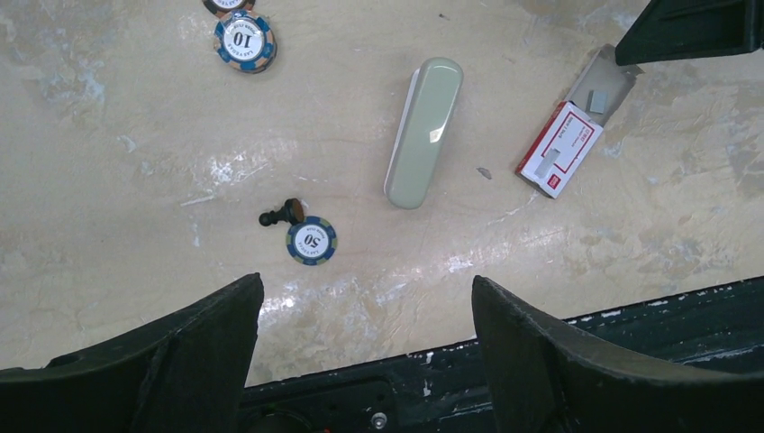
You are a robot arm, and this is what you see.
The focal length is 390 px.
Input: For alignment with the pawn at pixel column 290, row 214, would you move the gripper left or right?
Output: Left
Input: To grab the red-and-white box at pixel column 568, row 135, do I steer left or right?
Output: Right
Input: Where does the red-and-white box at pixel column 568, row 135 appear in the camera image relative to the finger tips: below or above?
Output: Above
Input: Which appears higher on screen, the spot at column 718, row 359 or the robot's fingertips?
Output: The robot's fingertips
